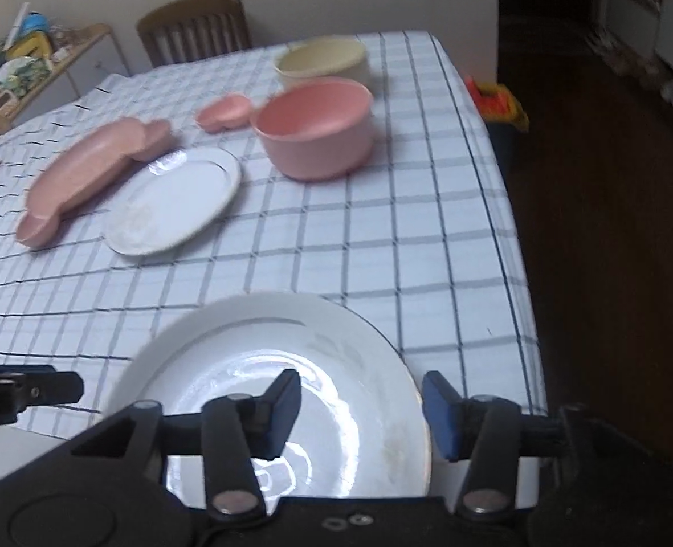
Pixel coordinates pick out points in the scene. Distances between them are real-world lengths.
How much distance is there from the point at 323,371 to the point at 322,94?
29.1cm

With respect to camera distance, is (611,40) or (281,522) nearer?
(281,522)

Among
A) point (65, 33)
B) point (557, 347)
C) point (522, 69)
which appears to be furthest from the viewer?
point (522, 69)

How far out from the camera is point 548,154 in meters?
1.476

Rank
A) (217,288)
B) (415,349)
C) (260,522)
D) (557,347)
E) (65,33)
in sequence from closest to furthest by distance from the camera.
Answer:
(260,522)
(415,349)
(217,288)
(557,347)
(65,33)

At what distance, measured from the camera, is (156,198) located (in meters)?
0.428

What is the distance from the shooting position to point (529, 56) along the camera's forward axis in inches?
80.76

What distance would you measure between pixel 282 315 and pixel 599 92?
7.361 feet

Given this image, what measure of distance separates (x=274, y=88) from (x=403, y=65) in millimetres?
181

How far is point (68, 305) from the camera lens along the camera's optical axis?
0.357 meters

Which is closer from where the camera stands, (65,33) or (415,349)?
(415,349)

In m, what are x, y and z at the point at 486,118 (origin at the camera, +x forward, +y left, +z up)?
(1.204, -0.462, 0.486)

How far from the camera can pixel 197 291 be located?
0.336 metres

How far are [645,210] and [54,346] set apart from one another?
5.471ft

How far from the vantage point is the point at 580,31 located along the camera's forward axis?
2.219 meters

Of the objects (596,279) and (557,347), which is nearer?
(557,347)

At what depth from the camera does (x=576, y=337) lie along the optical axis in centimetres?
99.5

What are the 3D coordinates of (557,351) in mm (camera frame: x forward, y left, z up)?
(983, -571, -203)

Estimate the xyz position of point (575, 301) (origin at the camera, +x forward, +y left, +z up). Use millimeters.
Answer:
(1063, -673, -78)

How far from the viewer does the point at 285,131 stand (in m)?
0.420

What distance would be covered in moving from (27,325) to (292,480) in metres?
0.331

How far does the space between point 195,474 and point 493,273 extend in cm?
24.5

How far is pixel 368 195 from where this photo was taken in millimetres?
369
